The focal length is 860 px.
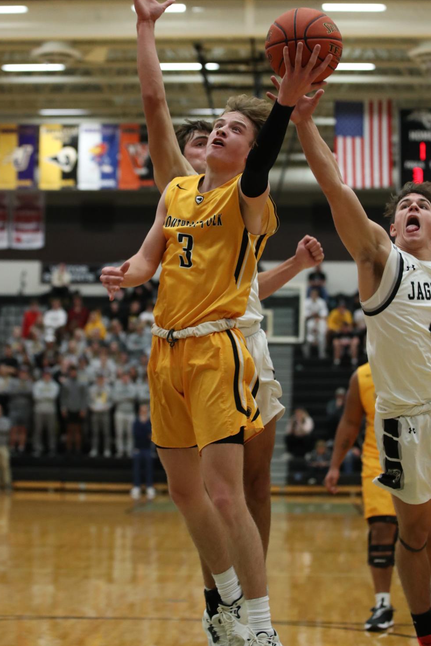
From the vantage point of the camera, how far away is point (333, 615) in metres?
7.03

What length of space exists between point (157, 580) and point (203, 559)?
4.43 m

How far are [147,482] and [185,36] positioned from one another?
823 cm

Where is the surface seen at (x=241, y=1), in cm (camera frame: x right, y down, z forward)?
(37, -449, 1193)

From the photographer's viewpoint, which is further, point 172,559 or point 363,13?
point 363,13

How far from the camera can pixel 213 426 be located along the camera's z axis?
3.85 metres

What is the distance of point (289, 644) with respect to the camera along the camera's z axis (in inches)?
240

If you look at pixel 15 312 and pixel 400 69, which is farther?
pixel 15 312

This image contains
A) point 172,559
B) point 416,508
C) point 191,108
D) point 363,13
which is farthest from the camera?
point 191,108

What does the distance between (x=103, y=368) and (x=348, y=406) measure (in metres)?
11.8

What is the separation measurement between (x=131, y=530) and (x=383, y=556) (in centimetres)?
593

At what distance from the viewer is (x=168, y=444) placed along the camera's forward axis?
13.5ft

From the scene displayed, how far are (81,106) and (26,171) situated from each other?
465 cm

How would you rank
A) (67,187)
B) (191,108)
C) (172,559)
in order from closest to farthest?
(172,559)
(67,187)
(191,108)

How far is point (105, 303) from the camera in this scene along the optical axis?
22408 millimetres

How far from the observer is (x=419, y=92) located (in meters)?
18.4

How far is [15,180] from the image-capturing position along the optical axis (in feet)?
55.7

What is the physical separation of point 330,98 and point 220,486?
54.0 feet

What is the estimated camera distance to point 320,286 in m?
21.1

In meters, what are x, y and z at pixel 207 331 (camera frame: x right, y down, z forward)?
(-0.04, 0.04, 3.98)

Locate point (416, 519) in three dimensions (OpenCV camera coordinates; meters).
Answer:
(1.03, 1.01, 4.42)

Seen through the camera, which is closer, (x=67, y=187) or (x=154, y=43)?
(x=154, y=43)

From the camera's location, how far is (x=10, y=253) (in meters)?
24.3
